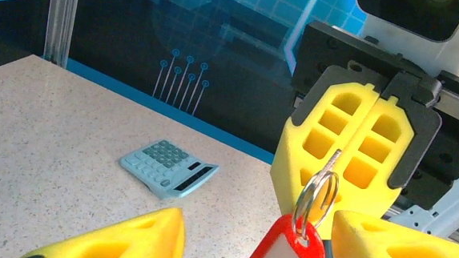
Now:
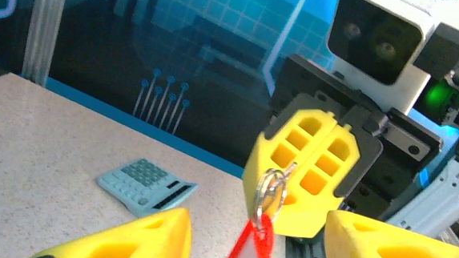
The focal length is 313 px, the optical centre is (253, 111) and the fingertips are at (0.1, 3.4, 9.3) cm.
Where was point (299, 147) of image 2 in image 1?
[336, 130]
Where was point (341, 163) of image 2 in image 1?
[392, 145]
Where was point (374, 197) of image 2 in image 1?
[429, 180]
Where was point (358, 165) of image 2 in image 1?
[413, 145]
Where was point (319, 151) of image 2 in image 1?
[362, 133]
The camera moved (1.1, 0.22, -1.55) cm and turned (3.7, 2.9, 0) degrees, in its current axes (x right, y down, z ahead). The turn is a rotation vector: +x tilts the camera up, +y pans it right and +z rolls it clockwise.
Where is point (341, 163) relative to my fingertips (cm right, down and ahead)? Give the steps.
In image 1: (392, 145)
Lens distortion: small
Corrected for the turn = (392, 145) rotated by (-3.7, -2.9, 0) degrees = (375, 165)
Shift in x = 375 - 341 = 34 px
Pixels from centre = 375 - 253 = 122 px
Depth = (focal length × move right - pixels from centre × move ahead) / shift = (313 × 1.1 - 122 × (-1.55)) / 34 = (344.3 - (-189.1)) / 34 = 533.4 / 34 = 15.7 cm
Right of the camera = (x - centre x) × depth / focal length = (341 - 253) × 15.7 / 313 = 4.4 cm
Down from the camera = (y - centre y) × depth / focal length = (163 - 111) × 15.7 / 313 = 2.6 cm
Offset = (right, down, depth) - fingertips = (4.4, 2.6, 15.7) - (0.1, 3.4, 9.3) = (4.3, -0.8, 6.4) cm
Is that point where the fingertips would close? no
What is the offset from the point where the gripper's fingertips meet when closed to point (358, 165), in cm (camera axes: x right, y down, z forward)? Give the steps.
In image 1: (413, 145)
Lens distortion: small
Corrected for the turn = (413, 145) rotated by (-3.7, -2.9, 0) degrees = (395, 165)
Shift in x = 395 - 358 = 37 px
Pixels from centre = 395 - 253 = 142 px
Depth = (focal length × move right - pixels from centre × move ahead) / shift = (313 × 1.1 - 142 × (-1.55)) / 37 = (344.3 - (-220.1)) / 37 = 564.4 / 37 = 15.3 cm
Right of the camera = (x - centre x) × depth / focal length = (358 - 253) × 15.3 / 313 = 5.1 cm
Down from the camera = (y - centre y) × depth / focal length = (165 - 111) × 15.3 / 313 = 2.6 cm
Offset = (right, down, depth) - fingertips = (5.1, 2.6, 15.3) - (0.1, 3.4, 9.3) = (5.0, -0.8, 6.0) cm
Is that point where the fingertips would close? no
